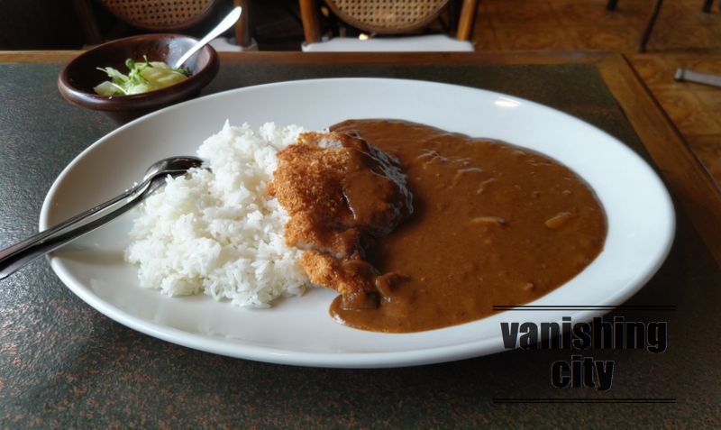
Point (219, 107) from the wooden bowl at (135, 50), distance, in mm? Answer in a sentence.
The real-world distance between point (219, 107) and the wooden bowl at (135, 50) is approximately 101 millimetres.
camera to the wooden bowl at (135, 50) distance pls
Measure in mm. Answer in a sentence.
The wooden bowl at (135, 50) sits 543 millimetres from the camera.
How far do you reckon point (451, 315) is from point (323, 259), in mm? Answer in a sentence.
Measured in 3D, the distance from point (451, 315) to point (323, 259) is 71 millimetres.
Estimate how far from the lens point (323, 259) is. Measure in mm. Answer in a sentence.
Point (323, 259) is at a depth of 370 millimetres.
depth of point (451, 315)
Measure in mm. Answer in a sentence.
The image puts point (451, 315) at a depth of 343 millimetres.
